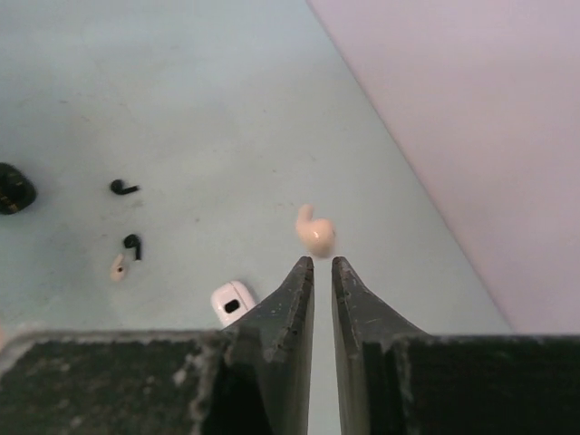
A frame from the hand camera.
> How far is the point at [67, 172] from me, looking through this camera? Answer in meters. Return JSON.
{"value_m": 0.462}
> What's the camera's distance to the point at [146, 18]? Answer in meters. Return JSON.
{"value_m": 0.577}
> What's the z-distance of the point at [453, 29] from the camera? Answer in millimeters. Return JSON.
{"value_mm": 530}
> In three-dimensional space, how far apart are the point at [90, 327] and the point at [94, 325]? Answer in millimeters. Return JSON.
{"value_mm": 4}
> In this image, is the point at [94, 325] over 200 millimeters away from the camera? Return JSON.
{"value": true}
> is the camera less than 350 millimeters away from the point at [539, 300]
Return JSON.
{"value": false}
